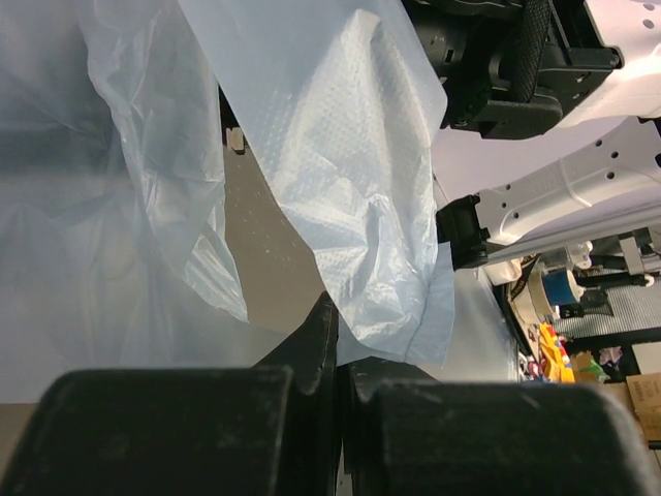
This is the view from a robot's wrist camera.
How far does the spot at pixel (x=494, y=193) sit from the spot at pixel (x=65, y=68), in inches?
17in
Along the viewing direction, how far away is the spot at pixel (x=227, y=221), in inches?
14in
Can you tell if the spot at pixel (x=494, y=193) is more than 10in away from the camera?
yes
The spot at pixel (x=584, y=149) — depth, in inches?
16in
Which sits in front relative to the camera, the spot at pixel (x=635, y=359) or the spot at pixel (x=535, y=126)?
the spot at pixel (x=535, y=126)
Which has the larger depth value, the spot at pixel (x=528, y=105) or the spot at pixel (x=65, y=68)?
the spot at pixel (x=65, y=68)
